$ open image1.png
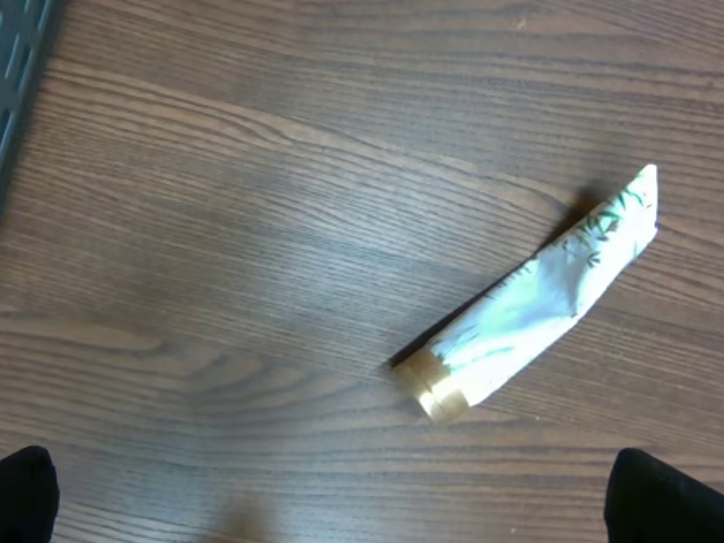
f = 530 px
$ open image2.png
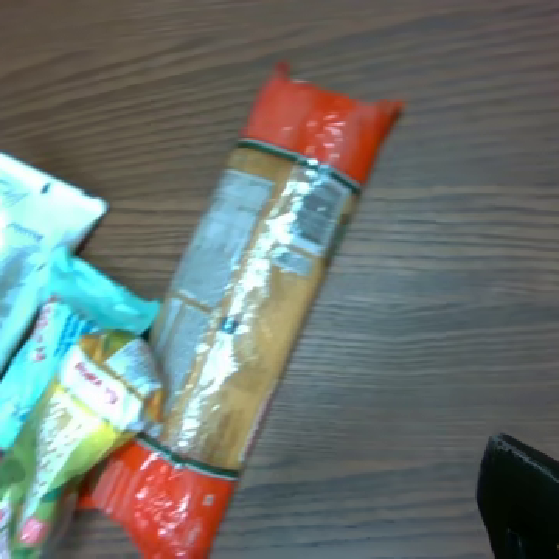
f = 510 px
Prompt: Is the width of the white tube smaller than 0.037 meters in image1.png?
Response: no

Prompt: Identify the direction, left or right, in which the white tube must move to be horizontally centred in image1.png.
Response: left

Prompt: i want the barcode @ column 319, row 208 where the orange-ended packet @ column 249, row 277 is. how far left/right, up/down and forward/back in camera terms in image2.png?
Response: left 0.040 meters, down 0.039 meters, back 0.003 meters

